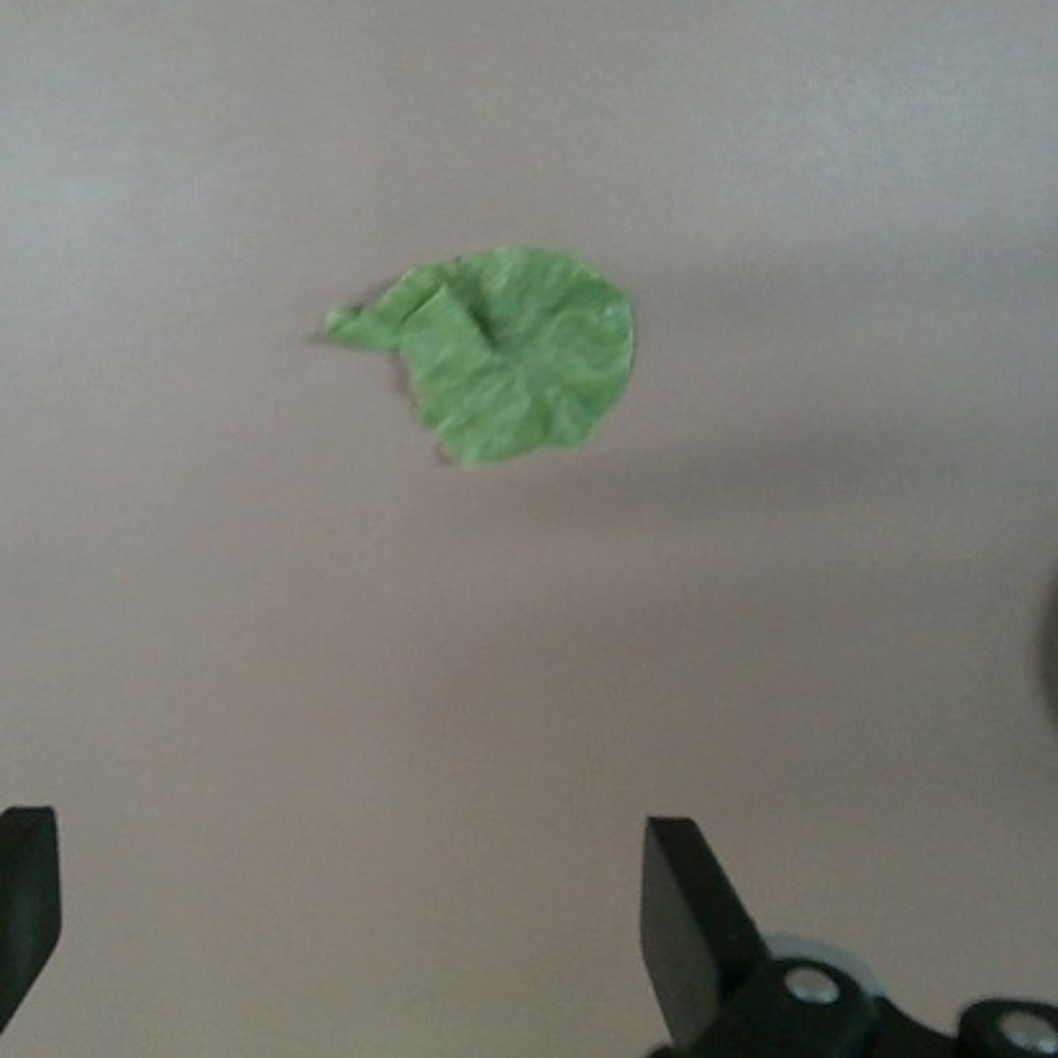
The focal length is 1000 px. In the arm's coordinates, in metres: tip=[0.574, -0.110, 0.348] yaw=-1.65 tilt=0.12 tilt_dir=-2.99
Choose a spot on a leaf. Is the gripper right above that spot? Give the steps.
Leaf: pixel (513, 339)
Going straight down, the gripper lands at: (375, 468)
Gap right in the picture ≈ 0.069 m
Gap up in the picture ≈ 0.065 m
Picture right, in the arm's axes = (cos(yaw), sin(yaw)) = (cos(-1.65), sin(-1.65)) = (-0.079, -0.997)
Picture up, in the arm's axes = (-sin(yaw), cos(yaw)) = (0.997, -0.079)
Move = gap right · picture right + gap up · picture up = 0.069 · (-0.079, -0.997) + 0.065 · (0.997, -0.079) = (0.059, -0.074) m
New position = tip + move = (0.574, -0.110) + (0.059, -0.074) = (0.633, -0.184) m
Distance to move = √(0.059² + (-0.074)²) = 0.095 m
Lined up (within 0.02 m)? 0.095 ≥ 0.02, so no
